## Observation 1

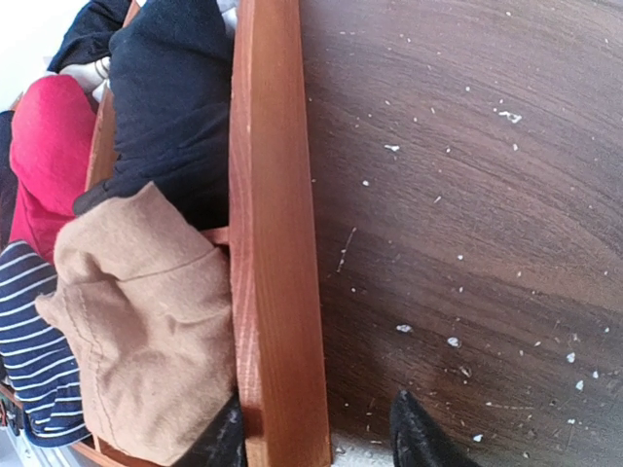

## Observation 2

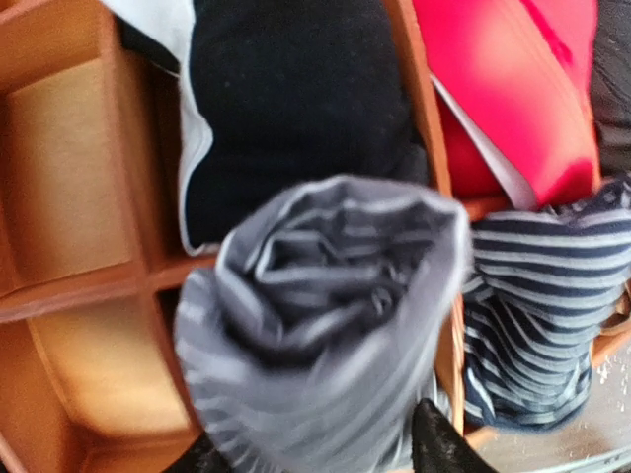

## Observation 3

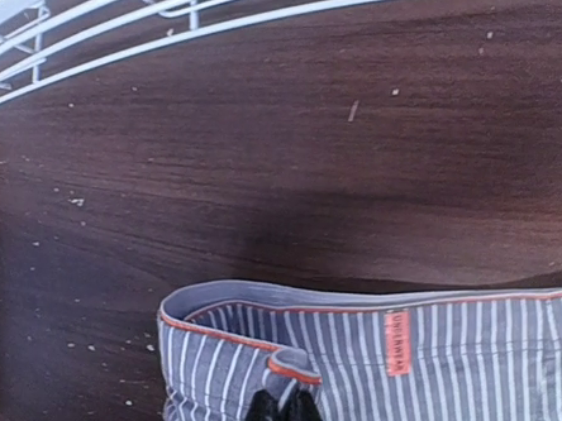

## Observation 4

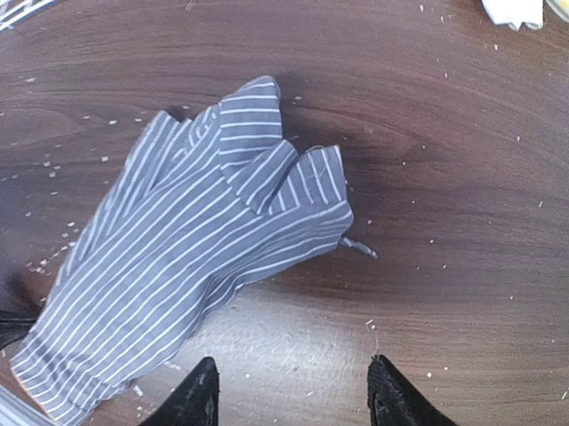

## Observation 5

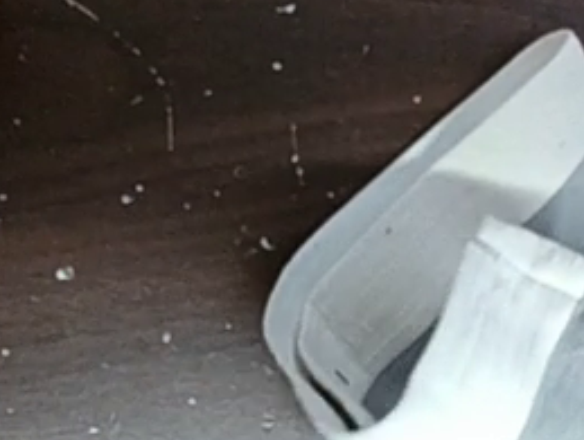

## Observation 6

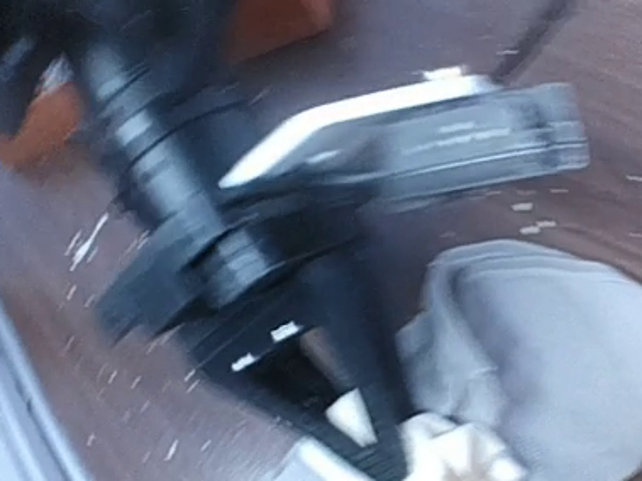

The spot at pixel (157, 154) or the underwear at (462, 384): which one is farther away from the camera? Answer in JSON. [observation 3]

{"value": "spot at pixel (157, 154)"}

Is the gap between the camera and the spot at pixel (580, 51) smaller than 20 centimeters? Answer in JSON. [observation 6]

{"value": false}

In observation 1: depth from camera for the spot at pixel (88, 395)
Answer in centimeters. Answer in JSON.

{"value_cm": 7.9}

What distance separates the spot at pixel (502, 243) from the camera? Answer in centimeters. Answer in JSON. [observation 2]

{"value_cm": 9.5}

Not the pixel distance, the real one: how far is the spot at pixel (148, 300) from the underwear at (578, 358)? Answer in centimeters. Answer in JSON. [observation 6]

{"value_cm": 14.9}

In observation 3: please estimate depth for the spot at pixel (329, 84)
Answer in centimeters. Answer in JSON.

{"value_cm": 18.6}

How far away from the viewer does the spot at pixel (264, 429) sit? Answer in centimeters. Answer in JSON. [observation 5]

{"value_cm": 22.4}

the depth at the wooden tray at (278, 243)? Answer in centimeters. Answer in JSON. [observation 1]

{"value_cm": 9.7}

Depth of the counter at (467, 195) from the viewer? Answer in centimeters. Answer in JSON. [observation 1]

{"value_cm": 11.3}

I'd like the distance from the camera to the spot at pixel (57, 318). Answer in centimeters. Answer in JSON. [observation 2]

{"value_cm": 11.0}

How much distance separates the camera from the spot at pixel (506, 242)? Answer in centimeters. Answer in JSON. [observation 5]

{"value_cm": 19.9}

